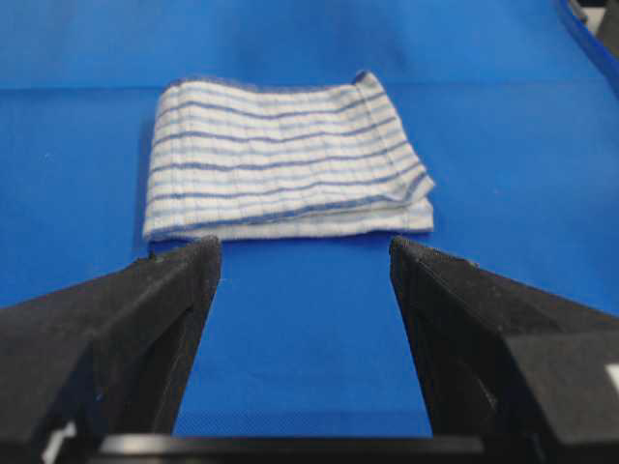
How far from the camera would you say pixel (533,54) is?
It's 545 millimetres away.

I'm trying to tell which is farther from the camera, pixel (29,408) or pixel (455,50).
Pixel (455,50) is the farther one.

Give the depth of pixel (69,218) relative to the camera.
Maybe 388 millimetres.

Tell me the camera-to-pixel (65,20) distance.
Looks like 557 millimetres.

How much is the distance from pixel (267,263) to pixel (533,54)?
Roughly 337 millimetres.

